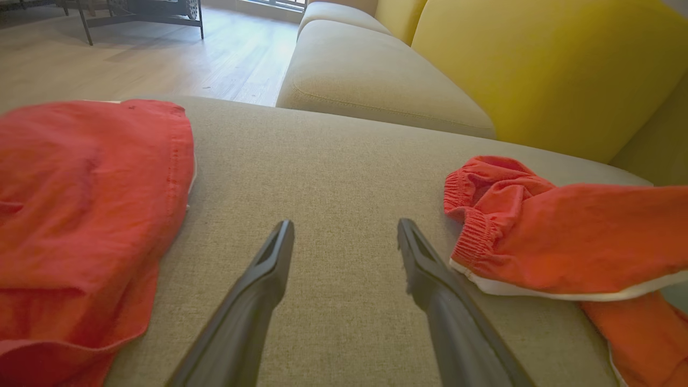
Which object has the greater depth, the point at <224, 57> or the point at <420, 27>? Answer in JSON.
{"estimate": "point at <224, 57>"}
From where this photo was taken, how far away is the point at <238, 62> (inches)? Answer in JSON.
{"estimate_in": 65.9}
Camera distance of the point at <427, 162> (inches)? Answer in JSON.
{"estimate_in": 13.0}
